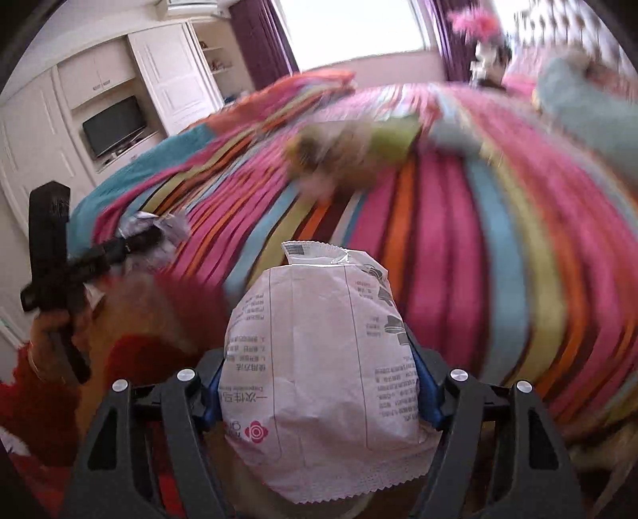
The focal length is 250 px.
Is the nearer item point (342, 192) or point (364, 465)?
point (364, 465)

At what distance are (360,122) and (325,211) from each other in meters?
0.157

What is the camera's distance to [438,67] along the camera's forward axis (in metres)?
1.818

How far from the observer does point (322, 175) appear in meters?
0.300

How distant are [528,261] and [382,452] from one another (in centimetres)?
19.0

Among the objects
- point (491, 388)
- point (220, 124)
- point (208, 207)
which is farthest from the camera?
point (220, 124)

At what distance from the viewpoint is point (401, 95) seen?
0.884 metres

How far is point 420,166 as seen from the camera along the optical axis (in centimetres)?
31.4

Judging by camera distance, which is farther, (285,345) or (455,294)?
(455,294)

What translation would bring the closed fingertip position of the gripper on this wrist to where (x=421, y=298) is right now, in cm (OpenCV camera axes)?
(7.4, -1.0, 4.7)

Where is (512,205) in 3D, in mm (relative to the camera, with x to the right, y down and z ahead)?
(208, -63, 204)

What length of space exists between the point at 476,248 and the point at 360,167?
163mm

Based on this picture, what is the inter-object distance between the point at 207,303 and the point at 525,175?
0.459 metres

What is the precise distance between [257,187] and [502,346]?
43.3cm

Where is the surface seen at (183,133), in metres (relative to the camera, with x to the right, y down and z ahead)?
(-0.461, -0.429, 0.631)

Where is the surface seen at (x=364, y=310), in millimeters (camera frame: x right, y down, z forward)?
(16, 18, 93)

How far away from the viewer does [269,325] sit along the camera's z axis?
0.291ft

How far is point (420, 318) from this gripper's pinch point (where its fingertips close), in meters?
0.081

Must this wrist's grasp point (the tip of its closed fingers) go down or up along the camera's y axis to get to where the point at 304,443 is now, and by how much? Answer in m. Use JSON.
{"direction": "down", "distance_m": 0.023}

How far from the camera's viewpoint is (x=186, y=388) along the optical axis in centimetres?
6.4

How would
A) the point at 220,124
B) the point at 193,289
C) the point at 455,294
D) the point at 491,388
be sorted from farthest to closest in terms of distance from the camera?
the point at 220,124 → the point at 193,289 → the point at 455,294 → the point at 491,388

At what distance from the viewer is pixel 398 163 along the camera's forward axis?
31.0cm

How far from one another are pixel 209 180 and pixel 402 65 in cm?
268.4

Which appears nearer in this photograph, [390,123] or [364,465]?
[364,465]

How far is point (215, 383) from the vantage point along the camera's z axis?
2.96 inches

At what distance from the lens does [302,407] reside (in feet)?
0.229

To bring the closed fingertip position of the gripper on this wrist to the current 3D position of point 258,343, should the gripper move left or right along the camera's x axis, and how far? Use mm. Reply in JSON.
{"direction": "left", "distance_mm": 25}
